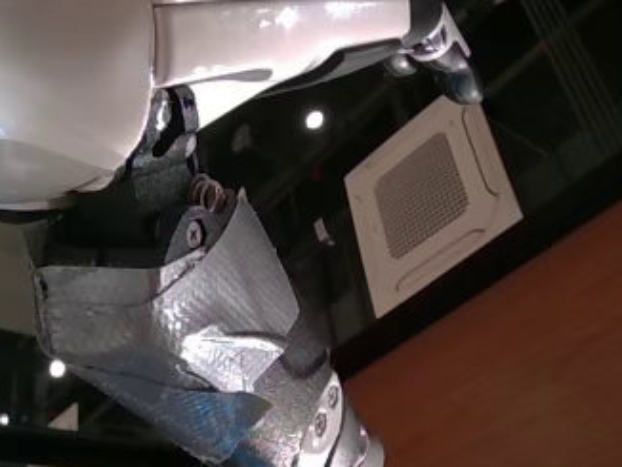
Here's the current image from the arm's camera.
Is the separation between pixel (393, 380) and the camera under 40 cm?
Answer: no
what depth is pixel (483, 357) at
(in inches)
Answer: I'd estimate 28.2 in.
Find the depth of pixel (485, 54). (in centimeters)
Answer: About 359.6 cm from the camera.
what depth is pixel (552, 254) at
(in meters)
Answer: 0.691 m from the camera.
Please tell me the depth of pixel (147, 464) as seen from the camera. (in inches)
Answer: I'd say 36.7 in.
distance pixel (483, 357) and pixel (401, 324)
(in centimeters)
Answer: It's about 10.9 cm.
